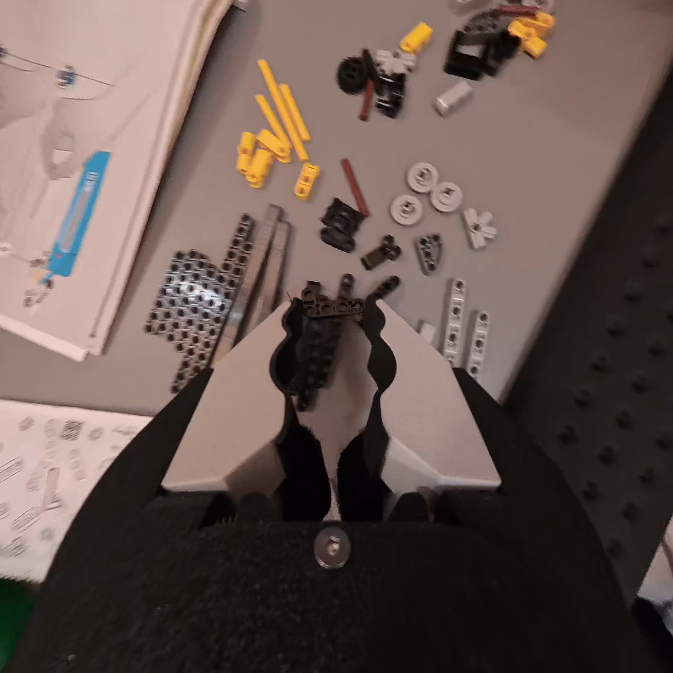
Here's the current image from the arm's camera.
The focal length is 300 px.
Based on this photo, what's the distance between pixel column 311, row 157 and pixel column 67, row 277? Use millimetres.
173
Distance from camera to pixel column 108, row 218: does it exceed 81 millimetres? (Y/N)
Y
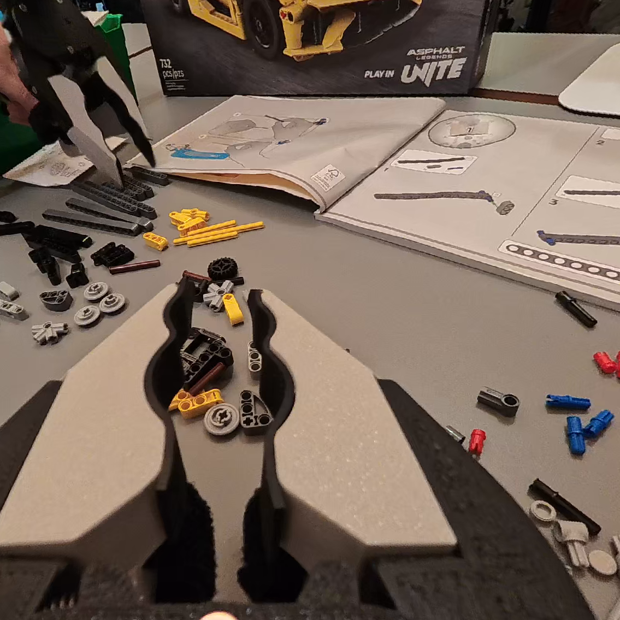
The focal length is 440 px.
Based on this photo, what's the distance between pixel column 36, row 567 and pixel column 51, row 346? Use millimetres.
253
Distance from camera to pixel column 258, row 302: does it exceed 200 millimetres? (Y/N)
N
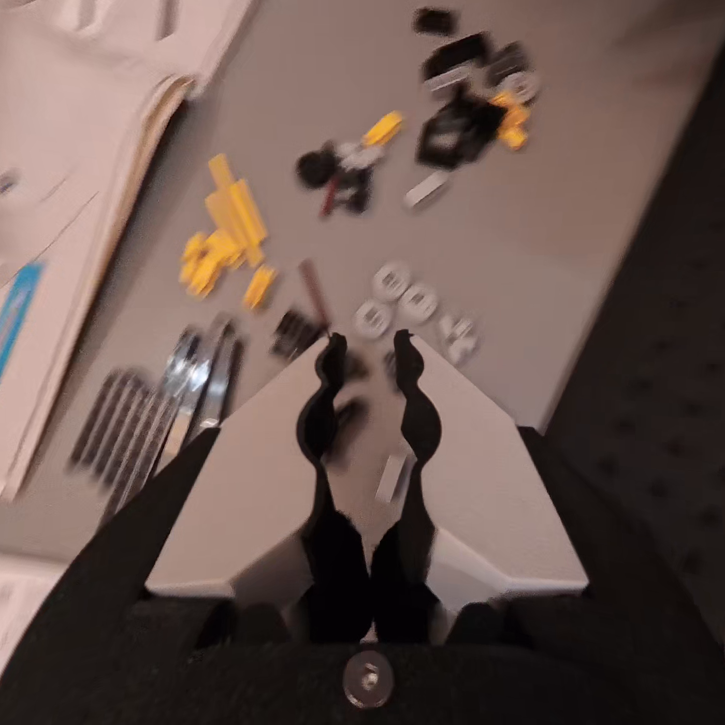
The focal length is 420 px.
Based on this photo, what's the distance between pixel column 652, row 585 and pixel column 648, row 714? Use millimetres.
19
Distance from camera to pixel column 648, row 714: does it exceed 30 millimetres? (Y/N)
Y
